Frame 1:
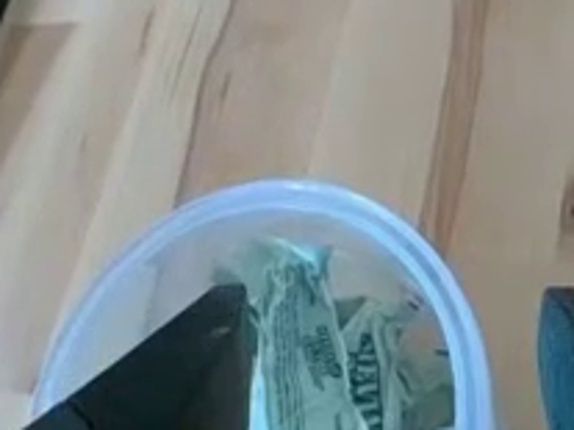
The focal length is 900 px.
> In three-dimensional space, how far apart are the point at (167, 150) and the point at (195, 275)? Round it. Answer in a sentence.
Going straight from the point at (167, 150) to the point at (195, 275) covers 13 centimetres.
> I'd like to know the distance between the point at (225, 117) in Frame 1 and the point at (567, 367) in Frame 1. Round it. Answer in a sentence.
The real-world distance between the point at (225, 117) in Frame 1 and the point at (567, 367) in Frame 1 is approximately 25 centimetres.
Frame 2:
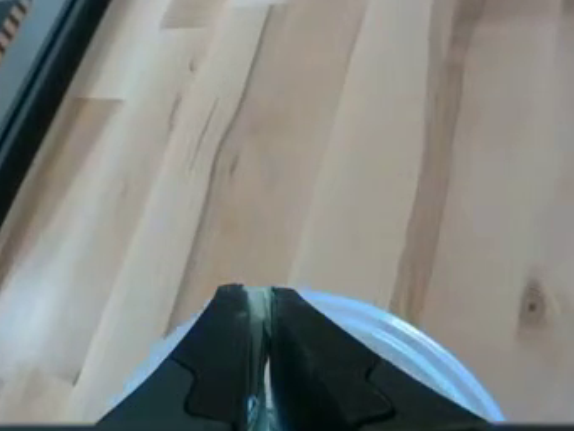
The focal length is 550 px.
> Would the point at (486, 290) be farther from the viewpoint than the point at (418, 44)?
No
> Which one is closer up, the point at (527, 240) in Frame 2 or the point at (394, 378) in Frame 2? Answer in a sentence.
From the camera's viewpoint, the closer of the point at (527, 240) in Frame 2 and the point at (394, 378) in Frame 2 is the point at (394, 378) in Frame 2.
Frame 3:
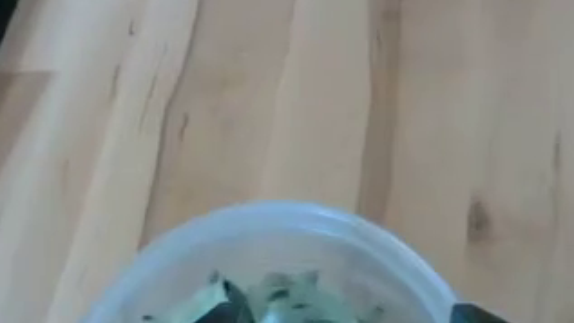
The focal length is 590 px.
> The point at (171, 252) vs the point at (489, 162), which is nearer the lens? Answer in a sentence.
Of the two, the point at (171, 252) and the point at (489, 162), the one nearest the camera is the point at (171, 252).
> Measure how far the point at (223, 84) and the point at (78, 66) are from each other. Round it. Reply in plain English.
Straight-line distance, the point at (223, 84) to the point at (78, 66): 9 centimetres.
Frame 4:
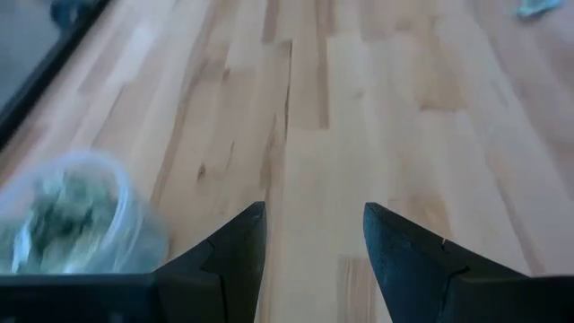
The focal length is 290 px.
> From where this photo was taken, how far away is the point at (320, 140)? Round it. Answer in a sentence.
The point at (320, 140) has a depth from the camera of 28 centimetres.
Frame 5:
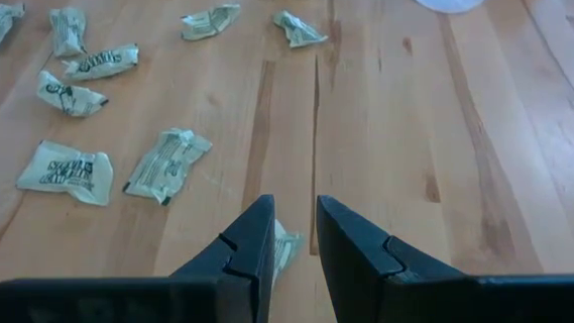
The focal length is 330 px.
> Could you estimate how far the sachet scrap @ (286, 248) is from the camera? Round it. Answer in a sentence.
By my estimate, the sachet scrap @ (286, 248) is 20 centimetres from the camera.
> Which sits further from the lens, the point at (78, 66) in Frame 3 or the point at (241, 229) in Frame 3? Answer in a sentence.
As for the point at (241, 229) in Frame 3 and the point at (78, 66) in Frame 3, the farther away is the point at (78, 66) in Frame 3.
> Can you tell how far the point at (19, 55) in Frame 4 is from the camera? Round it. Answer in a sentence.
Measured from the camera, the point at (19, 55) in Frame 4 is 45 centimetres away.
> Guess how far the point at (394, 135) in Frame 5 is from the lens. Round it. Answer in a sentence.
Seen from the camera, the point at (394, 135) in Frame 5 lies at a depth of 25 centimetres.
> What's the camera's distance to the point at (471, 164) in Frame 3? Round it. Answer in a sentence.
From the lens, the point at (471, 164) in Frame 3 is about 23 centimetres away.
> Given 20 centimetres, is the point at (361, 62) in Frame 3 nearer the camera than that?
No
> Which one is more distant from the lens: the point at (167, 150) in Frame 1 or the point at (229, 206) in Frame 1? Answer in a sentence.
Looking at the point at (167, 150) in Frame 1 and the point at (229, 206) in Frame 1, the one further back is the point at (167, 150) in Frame 1.
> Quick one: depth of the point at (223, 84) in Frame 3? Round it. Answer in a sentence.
The camera is separated from the point at (223, 84) in Frame 3 by 29 centimetres.
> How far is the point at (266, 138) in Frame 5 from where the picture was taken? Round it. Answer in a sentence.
The point at (266, 138) in Frame 5 lies at roughly 23 centimetres from the camera.
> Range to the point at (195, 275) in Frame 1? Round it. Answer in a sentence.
The scene depth at the point at (195, 275) in Frame 1 is 22 centimetres.
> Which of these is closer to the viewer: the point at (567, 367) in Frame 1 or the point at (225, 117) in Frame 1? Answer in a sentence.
Of the point at (567, 367) in Frame 1 and the point at (225, 117) in Frame 1, nearest the camera position is the point at (567, 367) in Frame 1.
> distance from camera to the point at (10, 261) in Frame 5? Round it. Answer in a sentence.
Looking through the camera, the point at (10, 261) in Frame 5 is about 17 centimetres away.
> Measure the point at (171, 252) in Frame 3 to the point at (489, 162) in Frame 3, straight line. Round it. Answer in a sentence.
A straight line from the point at (171, 252) in Frame 3 to the point at (489, 162) in Frame 3 would be 14 centimetres long.
